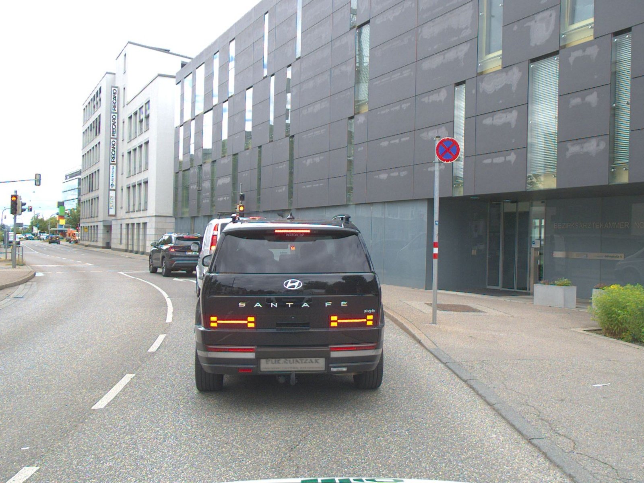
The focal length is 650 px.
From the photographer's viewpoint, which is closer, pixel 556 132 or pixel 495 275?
pixel 556 132

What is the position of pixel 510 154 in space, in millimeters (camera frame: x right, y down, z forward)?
(4986, -2182, 17182)

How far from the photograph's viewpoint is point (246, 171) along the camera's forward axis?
35.3 m

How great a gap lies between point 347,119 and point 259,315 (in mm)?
20013

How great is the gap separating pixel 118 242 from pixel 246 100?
1592 inches

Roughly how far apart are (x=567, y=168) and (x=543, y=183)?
995 millimetres

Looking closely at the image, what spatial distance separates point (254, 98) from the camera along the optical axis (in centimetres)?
3425

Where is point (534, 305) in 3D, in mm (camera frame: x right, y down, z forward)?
(5135, 1472, 15749)

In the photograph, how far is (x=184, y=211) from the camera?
1845 inches

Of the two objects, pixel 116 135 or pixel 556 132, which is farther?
pixel 116 135

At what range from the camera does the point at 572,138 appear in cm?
1541

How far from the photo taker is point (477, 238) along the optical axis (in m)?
21.6

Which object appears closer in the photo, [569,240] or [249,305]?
[249,305]

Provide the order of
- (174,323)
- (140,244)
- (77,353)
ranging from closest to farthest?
(77,353) < (174,323) < (140,244)

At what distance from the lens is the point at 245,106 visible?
1395 inches

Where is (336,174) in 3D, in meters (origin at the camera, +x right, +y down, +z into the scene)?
(0.59, -2.56, 25.92)

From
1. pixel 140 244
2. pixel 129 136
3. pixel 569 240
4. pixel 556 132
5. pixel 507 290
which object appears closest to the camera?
pixel 556 132

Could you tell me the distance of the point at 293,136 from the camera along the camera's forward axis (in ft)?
98.6

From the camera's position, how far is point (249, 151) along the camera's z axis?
114 ft

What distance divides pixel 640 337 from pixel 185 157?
39579 millimetres

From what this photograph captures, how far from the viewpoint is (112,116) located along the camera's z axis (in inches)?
2799

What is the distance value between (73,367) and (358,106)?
60.9ft

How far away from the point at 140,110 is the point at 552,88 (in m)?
51.7
